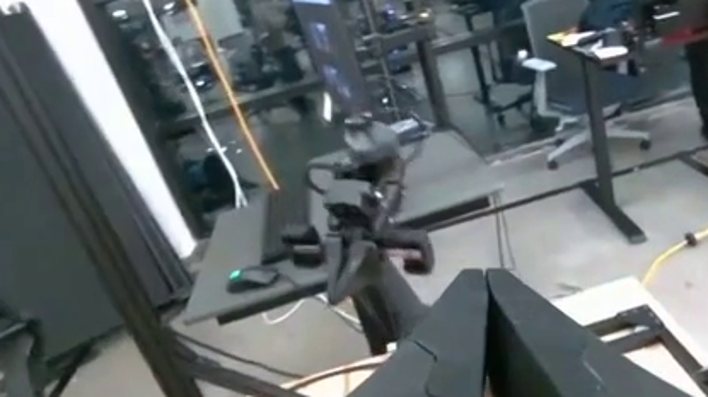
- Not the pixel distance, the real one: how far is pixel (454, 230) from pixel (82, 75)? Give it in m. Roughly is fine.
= 2.38
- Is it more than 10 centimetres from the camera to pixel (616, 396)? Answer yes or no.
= No.
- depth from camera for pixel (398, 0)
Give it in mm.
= 3826
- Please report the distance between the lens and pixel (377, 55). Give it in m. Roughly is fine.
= 1.52
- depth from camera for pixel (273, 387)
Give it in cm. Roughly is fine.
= 88
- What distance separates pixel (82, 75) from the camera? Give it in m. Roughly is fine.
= 3.53
